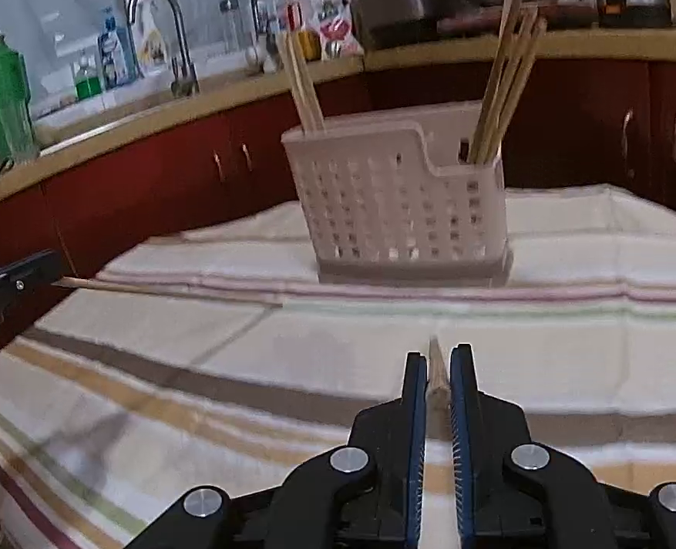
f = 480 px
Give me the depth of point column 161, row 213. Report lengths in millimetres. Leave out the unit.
919

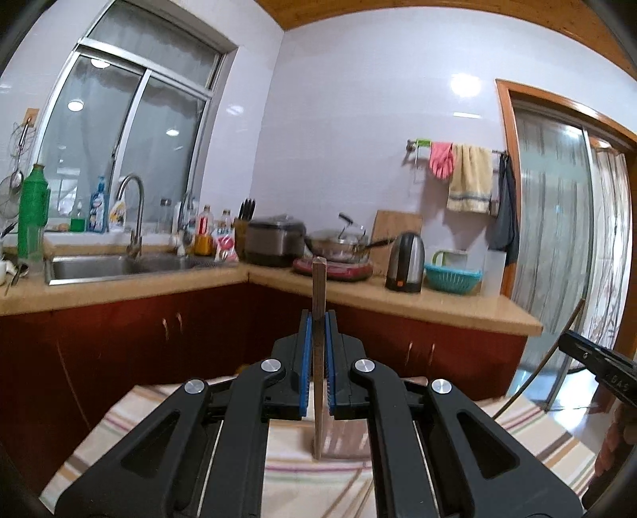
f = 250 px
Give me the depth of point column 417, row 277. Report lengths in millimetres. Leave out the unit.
866

